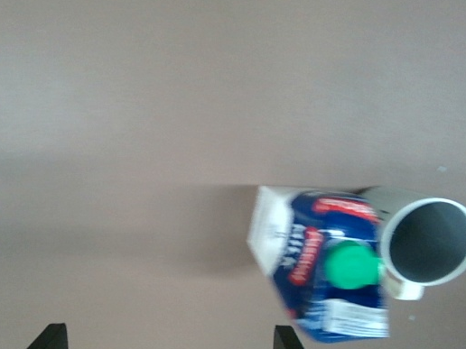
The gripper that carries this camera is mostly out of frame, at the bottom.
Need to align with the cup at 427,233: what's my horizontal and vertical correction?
right 257 mm, up 24 mm
